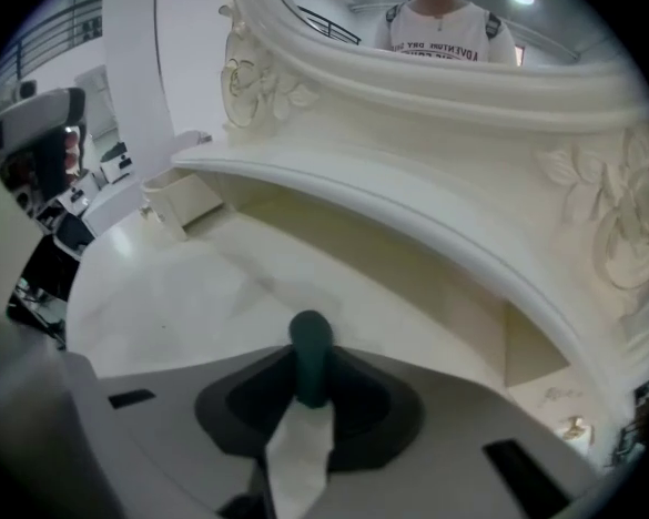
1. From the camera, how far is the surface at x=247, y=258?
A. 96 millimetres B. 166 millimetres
B
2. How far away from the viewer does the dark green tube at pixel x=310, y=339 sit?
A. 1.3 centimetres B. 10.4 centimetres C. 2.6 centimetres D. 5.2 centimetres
B
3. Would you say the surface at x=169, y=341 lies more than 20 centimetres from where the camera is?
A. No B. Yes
A
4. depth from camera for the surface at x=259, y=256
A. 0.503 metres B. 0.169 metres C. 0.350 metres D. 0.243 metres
B
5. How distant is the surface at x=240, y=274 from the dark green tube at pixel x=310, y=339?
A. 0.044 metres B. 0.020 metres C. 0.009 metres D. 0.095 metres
D
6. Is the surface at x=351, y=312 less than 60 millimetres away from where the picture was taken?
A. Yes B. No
B
